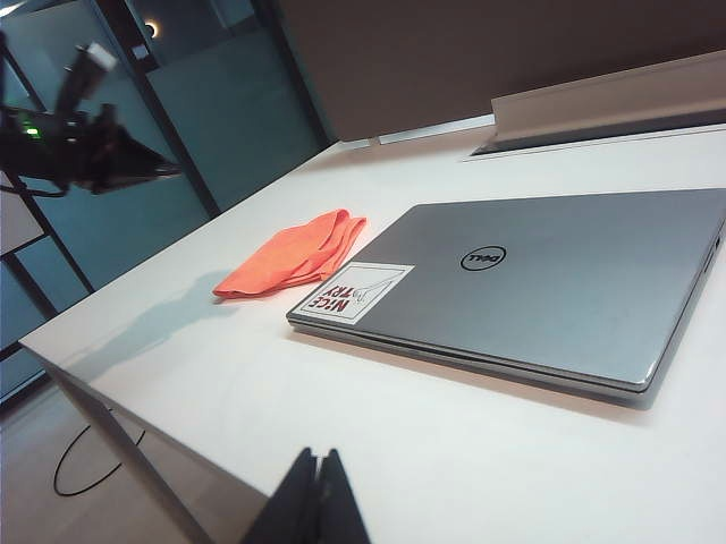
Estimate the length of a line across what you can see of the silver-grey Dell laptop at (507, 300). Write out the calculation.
True size ≈ 33.2 cm
Endpoints: (291, 310), (698, 292)
Size in pixels = √((698 - 291)² + (310 - 292)²) = 407 px
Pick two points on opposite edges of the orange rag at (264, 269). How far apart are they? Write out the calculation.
True size ≈ 19.7 cm
Endpoints: (213, 289), (358, 233)
Size in pixels = √((358 - 213)² + (289 - 233)²) = 155 px
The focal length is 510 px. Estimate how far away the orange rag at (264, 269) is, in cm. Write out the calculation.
Distance = focal length × true size / size in pixels = 510 × 19.7 / 155 = 64.8 cm
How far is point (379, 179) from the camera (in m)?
0.854
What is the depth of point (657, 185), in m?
0.489
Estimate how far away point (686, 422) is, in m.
0.262
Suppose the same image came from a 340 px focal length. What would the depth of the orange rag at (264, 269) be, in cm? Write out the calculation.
Distance = focal length × true size / size in pixels = 340 × 19.7 / 155 = 43.2 cm
